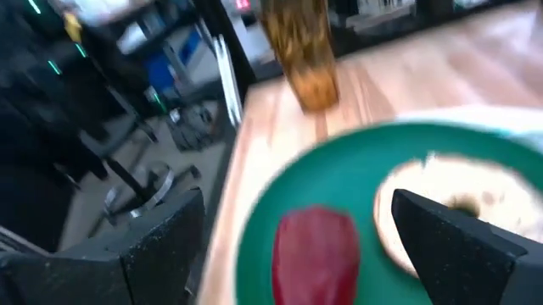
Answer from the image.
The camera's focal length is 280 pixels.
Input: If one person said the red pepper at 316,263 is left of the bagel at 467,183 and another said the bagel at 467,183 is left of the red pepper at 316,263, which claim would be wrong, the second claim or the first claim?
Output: the second claim
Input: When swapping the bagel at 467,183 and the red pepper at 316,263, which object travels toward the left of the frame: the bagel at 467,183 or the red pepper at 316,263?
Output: the bagel
